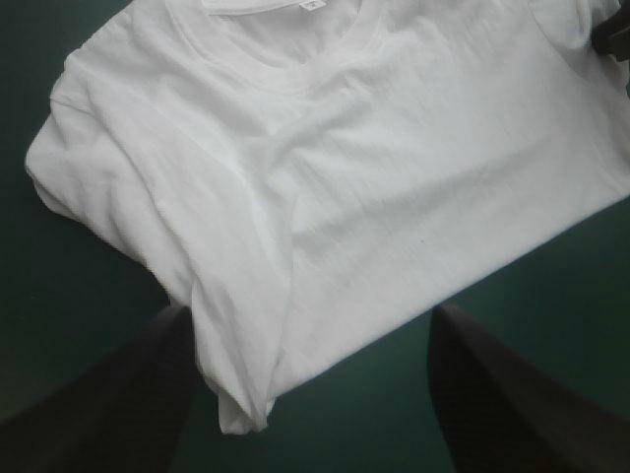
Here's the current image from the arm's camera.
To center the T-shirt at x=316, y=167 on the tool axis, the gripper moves 0.2 in to the right and 1.0 in down.
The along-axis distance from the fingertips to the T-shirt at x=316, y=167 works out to 9.8 in.
